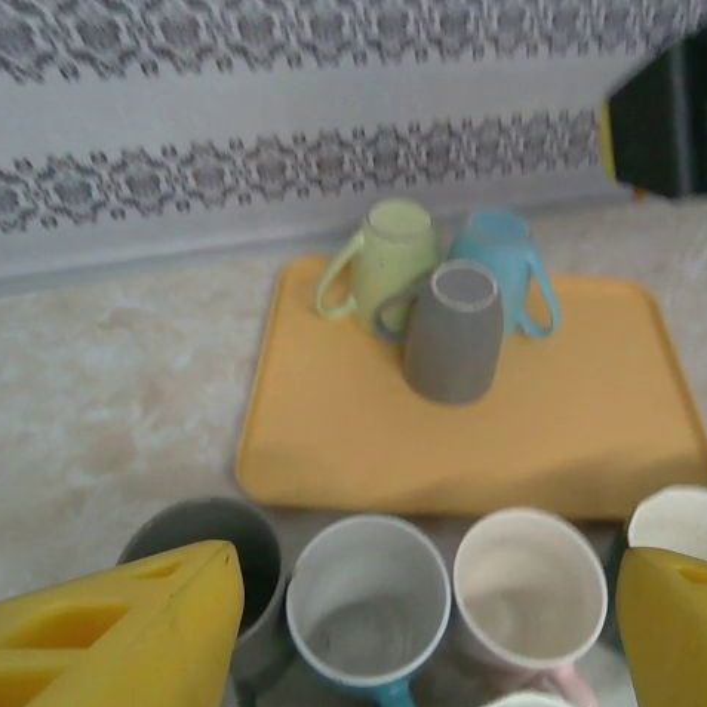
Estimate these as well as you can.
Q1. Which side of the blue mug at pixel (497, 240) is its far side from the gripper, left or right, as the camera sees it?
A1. right

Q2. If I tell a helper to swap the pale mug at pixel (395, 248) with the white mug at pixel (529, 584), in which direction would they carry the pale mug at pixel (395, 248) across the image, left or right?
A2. right

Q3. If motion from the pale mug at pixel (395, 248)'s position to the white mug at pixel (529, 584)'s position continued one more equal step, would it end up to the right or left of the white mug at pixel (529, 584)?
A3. right

